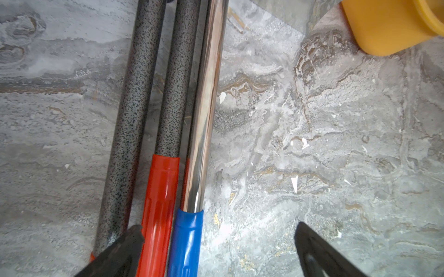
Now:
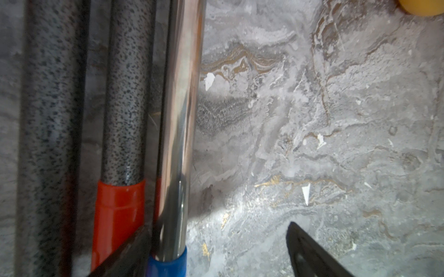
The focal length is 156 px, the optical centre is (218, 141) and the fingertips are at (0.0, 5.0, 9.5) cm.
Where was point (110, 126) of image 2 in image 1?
[165, 119]
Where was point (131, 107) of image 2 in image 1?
[177, 109]
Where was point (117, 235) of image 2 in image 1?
[162, 188]
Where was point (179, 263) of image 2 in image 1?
[199, 216]
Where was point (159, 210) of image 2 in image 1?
[187, 178]
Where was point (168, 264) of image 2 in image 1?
[192, 214]
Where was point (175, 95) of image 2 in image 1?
[202, 103]
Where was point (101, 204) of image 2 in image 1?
[154, 167]
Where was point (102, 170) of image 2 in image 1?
[156, 146]
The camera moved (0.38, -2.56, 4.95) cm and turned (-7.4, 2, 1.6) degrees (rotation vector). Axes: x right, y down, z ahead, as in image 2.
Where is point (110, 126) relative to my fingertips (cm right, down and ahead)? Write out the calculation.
Match in image 1: (165, 119)
Lens distortion: small
Without the rotation = (165, 119) rotated by (7.4, -2, -1.6) degrees = (156, 99)
Shift in x = 156 - 110 = 46 px
Pixels from centre = 156 - 218 = -62 px
Depth = (focal length * move right - pixels from centre * move ahead) / shift = (156 * 0.38 - (-62) * 4.95) / 46 = (59.28 - (-306.9)) / 46 = 366.18 / 46 = 8.0 cm
Right of the camera = (x - centre x) * depth / focal length = (110 - 218) * 8.0 / 156 = -5.5 cm
Down from the camera = (y - centre y) * depth / focal length = (126 - 141) * 8.0 / 156 = -0.8 cm
Offset = (right, down, depth) - fingertips = (-5.5, -0.8, 8.0) - (0.0, 5.0, 9.5) = (-5.5, -5.8, -1.5) cm
Between the fingers? no
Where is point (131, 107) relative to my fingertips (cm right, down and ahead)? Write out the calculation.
Match in image 1: (177, 109)
Lens distortion: small
Without the rotation = (177, 109) rotated by (7.4, -2, -1.6) degrees = (168, 88)
Shift in x = 168 - 131 = 37 px
Pixels from centre = 168 - 218 = -50 px
Depth = (focal length * move right - pixels from centre * move ahead) / shift = (156 * 0.38 - (-50) * 4.95) / 37 = (59.28 - (-247.5)) / 37 = 306.78 / 37 = 8.3 cm
Right of the camera = (x - centre x) * depth / focal length = (131 - 218) * 8.3 / 156 = -4.6 cm
Down from the camera = (y - centre y) * depth / focal length = (107 - 141) * 8.3 / 156 = -1.8 cm
Offset = (right, down, depth) - fingertips = (-4.6, -1.8, 8.3) - (0.0, 5.0, 9.5) = (-4.6, -6.8, -1.2) cm
Between the fingers? no
